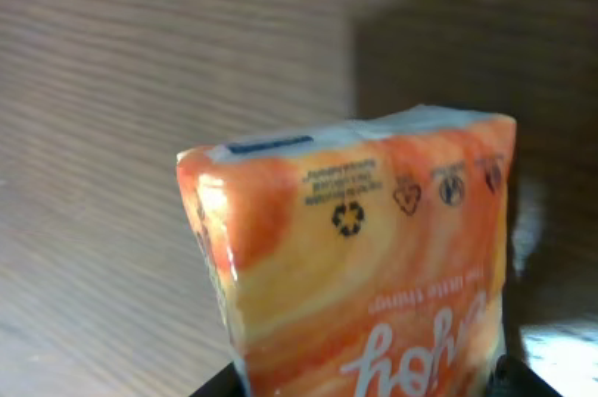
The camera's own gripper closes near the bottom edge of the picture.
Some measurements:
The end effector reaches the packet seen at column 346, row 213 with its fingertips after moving 0 centimeters to the left, 4 centimeters up and 1 centimeter back.
